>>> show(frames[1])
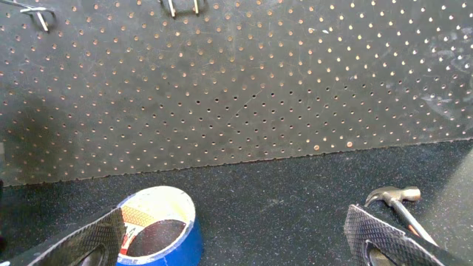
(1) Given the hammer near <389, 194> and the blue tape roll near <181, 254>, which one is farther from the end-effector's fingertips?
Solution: hammer
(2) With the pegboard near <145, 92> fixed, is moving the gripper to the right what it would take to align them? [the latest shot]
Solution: No.
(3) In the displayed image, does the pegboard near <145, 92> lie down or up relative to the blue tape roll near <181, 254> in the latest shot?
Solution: up
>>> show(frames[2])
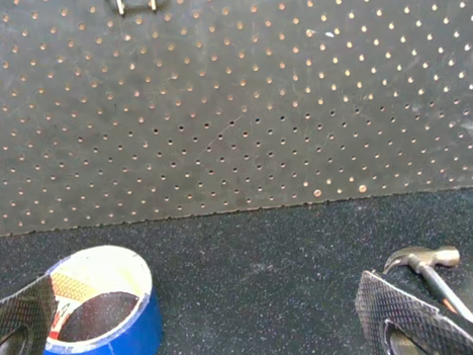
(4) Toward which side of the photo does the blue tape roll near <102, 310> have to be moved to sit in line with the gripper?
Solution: right
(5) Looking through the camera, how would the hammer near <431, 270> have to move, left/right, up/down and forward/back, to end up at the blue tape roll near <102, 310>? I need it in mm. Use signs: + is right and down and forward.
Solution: [-271, 37, 10]
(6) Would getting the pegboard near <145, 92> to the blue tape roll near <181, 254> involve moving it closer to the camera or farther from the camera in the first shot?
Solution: closer
